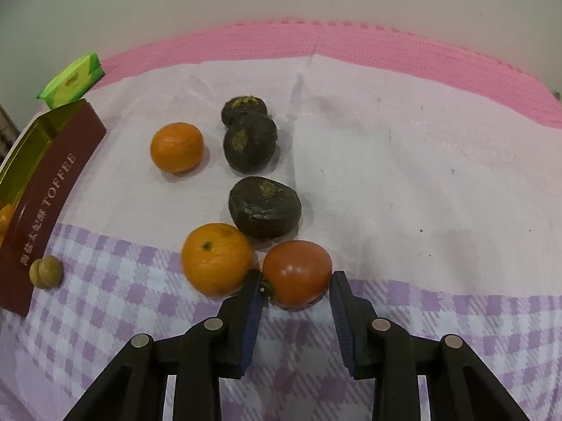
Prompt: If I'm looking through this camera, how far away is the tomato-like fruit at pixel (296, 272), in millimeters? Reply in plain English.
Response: From the lens, the tomato-like fruit at pixel (296, 272) is about 105 millimeters away.

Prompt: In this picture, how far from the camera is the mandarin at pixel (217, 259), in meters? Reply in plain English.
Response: The mandarin at pixel (217, 259) sits 0.110 meters from the camera.

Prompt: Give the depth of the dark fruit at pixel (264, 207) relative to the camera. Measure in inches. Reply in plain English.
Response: Looking through the camera, the dark fruit at pixel (264, 207) is about 4.9 inches away.

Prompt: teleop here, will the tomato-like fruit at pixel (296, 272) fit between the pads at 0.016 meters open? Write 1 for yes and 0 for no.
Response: 0

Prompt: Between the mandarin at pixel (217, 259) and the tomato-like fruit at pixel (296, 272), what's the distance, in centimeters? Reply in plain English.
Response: Between the mandarin at pixel (217, 259) and the tomato-like fruit at pixel (296, 272), the distance is 3.7 centimeters.

